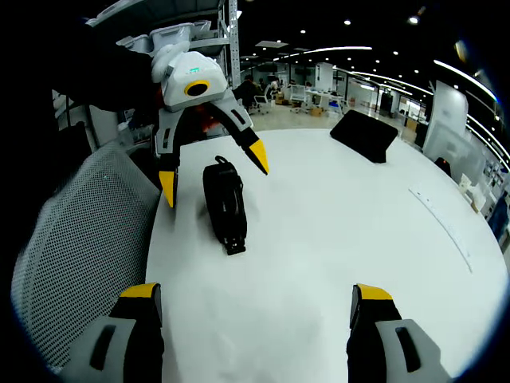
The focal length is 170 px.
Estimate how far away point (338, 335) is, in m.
0.12
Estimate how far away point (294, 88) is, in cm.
335.1
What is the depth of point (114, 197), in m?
0.21
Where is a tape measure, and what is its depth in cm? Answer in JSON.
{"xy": [224, 203], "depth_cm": 19.1}
